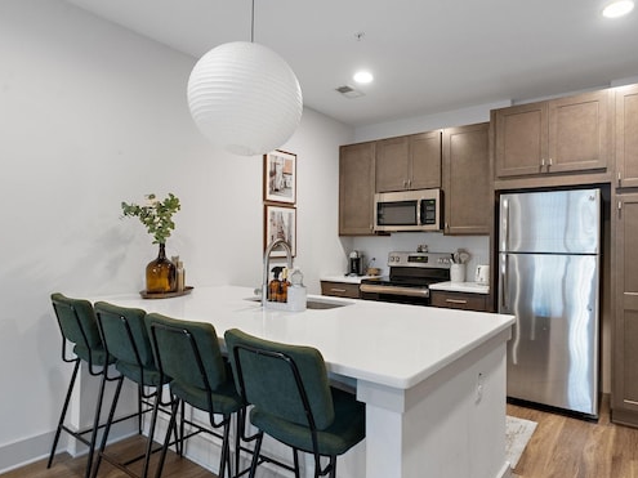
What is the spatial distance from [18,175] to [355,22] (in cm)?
213

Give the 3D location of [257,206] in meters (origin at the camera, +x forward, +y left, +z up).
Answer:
(3.69, 0.54, 0.29)

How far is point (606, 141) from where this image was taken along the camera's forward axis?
2.78 metres

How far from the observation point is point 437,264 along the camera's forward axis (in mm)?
4109

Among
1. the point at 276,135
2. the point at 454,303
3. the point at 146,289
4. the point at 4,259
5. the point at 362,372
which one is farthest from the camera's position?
the point at 454,303

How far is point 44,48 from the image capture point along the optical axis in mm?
2482

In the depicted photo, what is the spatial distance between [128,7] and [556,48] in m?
2.81

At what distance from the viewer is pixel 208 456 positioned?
228 cm

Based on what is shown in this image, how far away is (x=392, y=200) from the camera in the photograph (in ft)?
13.7

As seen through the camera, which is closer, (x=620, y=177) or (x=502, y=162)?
(x=620, y=177)

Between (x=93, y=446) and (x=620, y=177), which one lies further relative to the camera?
(x=620, y=177)

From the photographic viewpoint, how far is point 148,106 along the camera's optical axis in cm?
295

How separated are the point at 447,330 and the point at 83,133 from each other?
2418 mm

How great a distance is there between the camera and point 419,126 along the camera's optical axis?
4365mm

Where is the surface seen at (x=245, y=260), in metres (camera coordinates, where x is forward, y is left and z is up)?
(3.57, 0.62, -0.19)

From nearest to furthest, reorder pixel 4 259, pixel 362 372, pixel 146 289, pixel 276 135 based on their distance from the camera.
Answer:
1. pixel 362 372
2. pixel 276 135
3. pixel 4 259
4. pixel 146 289

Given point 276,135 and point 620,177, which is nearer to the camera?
point 276,135

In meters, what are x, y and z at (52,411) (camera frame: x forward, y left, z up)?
(2.50, 1.54, -1.01)

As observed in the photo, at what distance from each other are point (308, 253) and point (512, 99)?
8.19 feet

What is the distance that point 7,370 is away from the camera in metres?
2.34

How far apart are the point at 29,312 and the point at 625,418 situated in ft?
12.8

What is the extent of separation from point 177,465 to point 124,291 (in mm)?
1141

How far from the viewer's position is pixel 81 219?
8.50 ft
